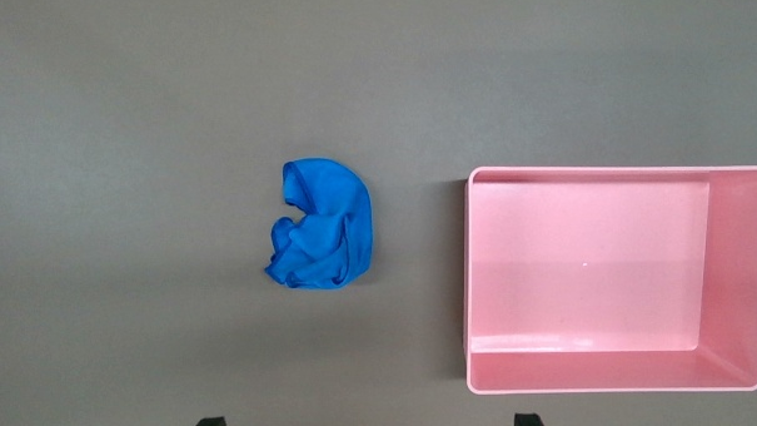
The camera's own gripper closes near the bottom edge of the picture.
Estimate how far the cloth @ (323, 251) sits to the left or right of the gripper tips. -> 3.1 inches left
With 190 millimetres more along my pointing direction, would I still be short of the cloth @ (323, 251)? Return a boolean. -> True
